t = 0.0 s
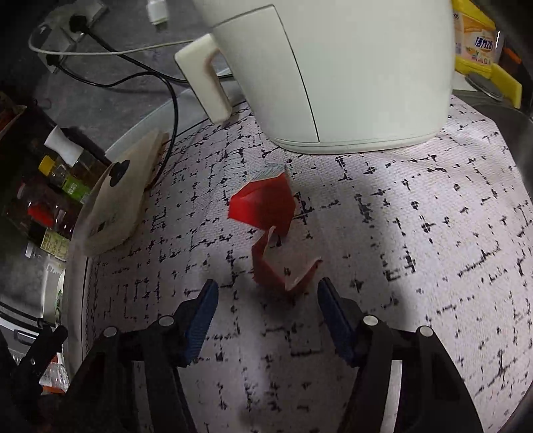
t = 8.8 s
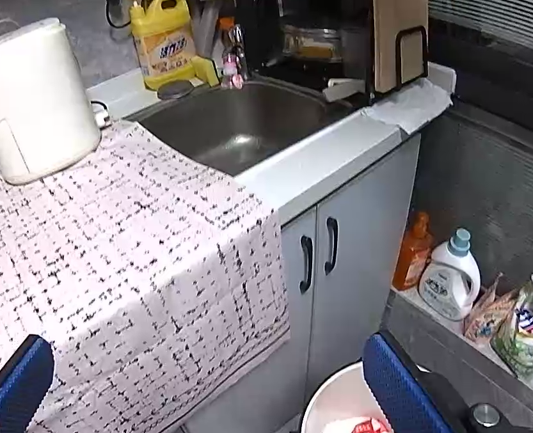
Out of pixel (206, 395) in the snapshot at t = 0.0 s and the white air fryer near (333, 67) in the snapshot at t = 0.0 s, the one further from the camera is pixel (206, 395) in the snapshot at t = 0.0 s.
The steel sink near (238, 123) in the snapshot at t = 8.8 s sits 91.2 cm from the camera.
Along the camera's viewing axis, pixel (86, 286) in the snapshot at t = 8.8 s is 42.2 cm out.
